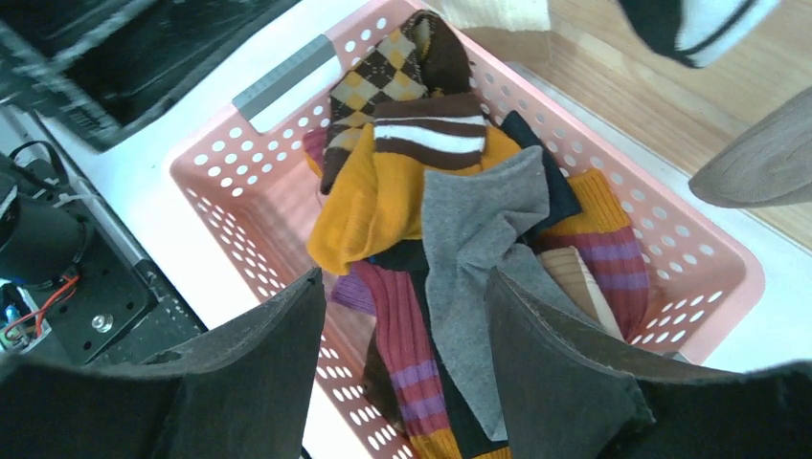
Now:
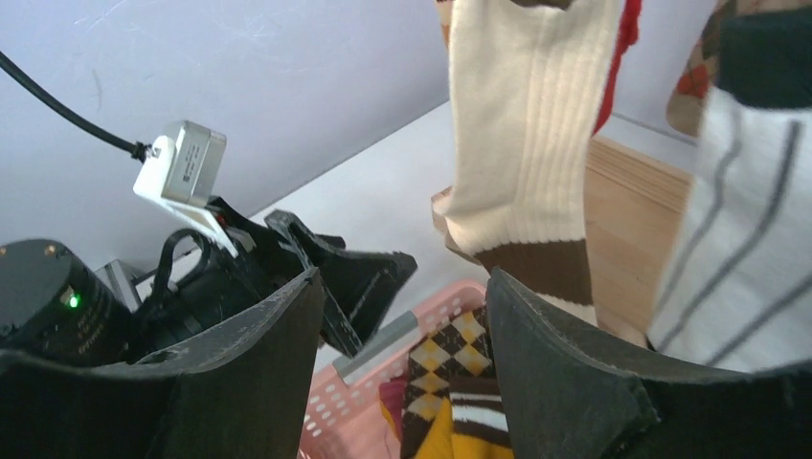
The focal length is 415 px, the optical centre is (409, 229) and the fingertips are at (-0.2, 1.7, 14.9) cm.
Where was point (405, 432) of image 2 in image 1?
[326, 166]
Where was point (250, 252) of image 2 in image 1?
out of view
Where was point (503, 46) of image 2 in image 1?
out of view
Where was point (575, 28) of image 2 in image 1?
out of view
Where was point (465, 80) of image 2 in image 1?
out of view
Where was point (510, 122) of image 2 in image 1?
out of view
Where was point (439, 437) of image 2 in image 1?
[358, 157]
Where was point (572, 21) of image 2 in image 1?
out of view
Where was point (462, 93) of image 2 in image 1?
out of view
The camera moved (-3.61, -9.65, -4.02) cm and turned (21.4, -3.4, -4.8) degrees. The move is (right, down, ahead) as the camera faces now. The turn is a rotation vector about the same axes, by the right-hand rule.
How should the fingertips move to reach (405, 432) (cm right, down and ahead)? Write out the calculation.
Same point in image 1: (326, 166)
Lens distortion: small
Corrected for the turn = (326, 166) rotated by (-21.4, 3.4, 4.8) degrees = (350, 317)
Disparity in y = 317 - 432 = -115 px
Pixels from centre = 317 - 229 = 88 px
Depth = (focal length * move down - pixels from centre * move ahead) / disparity = (415 * (-9.65) - 88 * (-4.02)) / (-115) = (-4004.75 - (-353.76)) / (-115) = -3650.99 / (-115) = 31.7 cm
Right of the camera ≈ -0.3 cm
Down from the camera ≈ 15.7 cm
Offset = (right, down, depth) - fingertips = (-0.3, 15.7, 31.7) - (-0.2, 1.7, 14.9) = (-0.1, 14.0, 16.8) cm
Would the fingertips close on that exact spot? no
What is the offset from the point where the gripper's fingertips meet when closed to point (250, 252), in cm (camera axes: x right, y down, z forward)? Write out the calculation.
Same point in image 1: out of view, so can't triangulate
Estimated depth ≈ 24.1 cm
Right of the camera = (x - centre x) * depth / focal length = (250 - 409) * 24.1 / 415 = -9.2 cm
Down from the camera = (y - centre y) * depth / focal length = (252 - 229) * 24.1 / 415 = 1.3 cm
Offset = (right, down, depth) - fingertips = (-9.2, 1.3, 24.1) - (-0.2, 1.7, 14.9) = (-9.0, -0.4, 9.2) cm
Would the fingertips close on that exact spot? no
